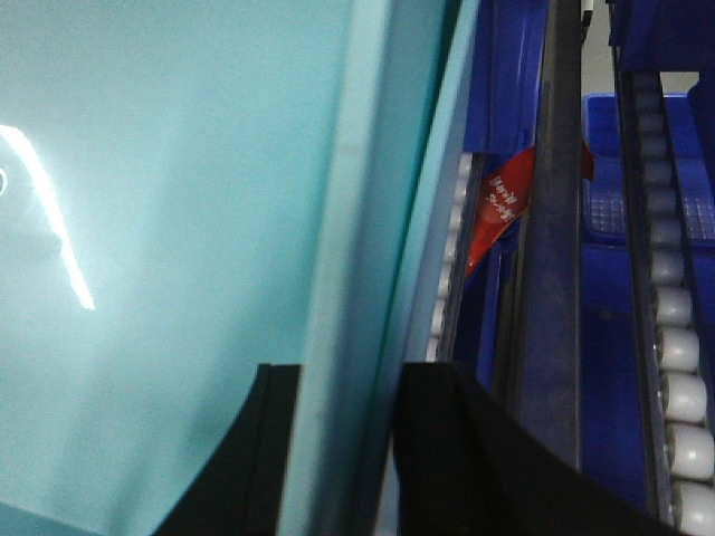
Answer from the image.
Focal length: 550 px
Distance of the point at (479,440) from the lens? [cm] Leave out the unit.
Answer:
8.1
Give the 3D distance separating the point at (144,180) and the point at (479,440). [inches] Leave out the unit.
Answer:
6.4
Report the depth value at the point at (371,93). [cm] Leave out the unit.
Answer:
8.2
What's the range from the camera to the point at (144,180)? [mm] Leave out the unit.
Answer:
202
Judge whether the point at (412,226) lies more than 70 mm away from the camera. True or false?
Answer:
true
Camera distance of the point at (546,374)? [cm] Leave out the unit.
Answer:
32.9
